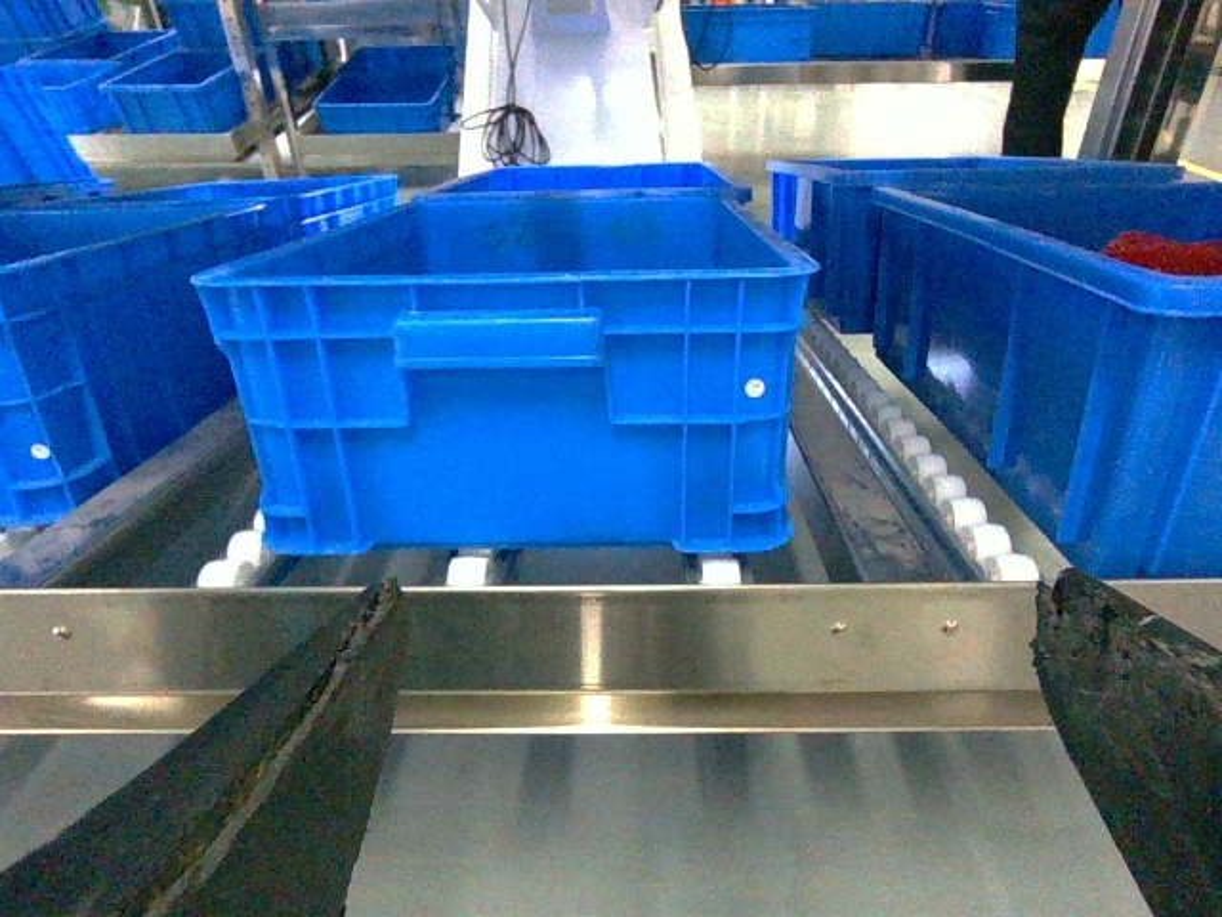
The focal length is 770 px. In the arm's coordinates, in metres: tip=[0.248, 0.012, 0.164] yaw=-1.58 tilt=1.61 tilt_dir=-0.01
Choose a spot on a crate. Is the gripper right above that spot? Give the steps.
Crate: at (506, 373)
Going straight down, the gripper lands: below the picture
Offset right in the picture ≈ -0.072 m
Offset up in the picture ≈ 0.289 m
Picture right, in the arm's axes = (cos(yaw), sin(yaw)) = (cos(-1.58), sin(-1.58)) = (-0.009, -1.000)
Picture up, in the arm's axes = (-sin(yaw), cos(yaw)) = (1.000, -0.009)
Move = offset right × picture right + offset up × picture up = -0.072 × (-0.009, -1.000) + 0.289 × (1.000, -0.009) = (0.290, 0.069) m
New position = tip + move = (0.248, 0.012) + (0.290, 0.069) = (0.538, 0.081) m
Length of the move = √(0.290² + 0.069²) = 0.298 m
Lined up (within 0.02 m)? 0.298 ≥ 0.02, so no
